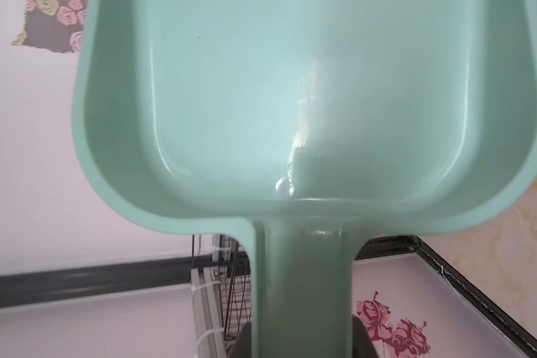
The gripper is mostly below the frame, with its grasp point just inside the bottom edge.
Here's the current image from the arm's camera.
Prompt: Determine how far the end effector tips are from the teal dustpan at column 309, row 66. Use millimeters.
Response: About 91 millimeters.

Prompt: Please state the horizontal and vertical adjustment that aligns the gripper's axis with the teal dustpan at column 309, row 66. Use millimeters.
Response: Right by 7 millimeters, up by 69 millimeters.

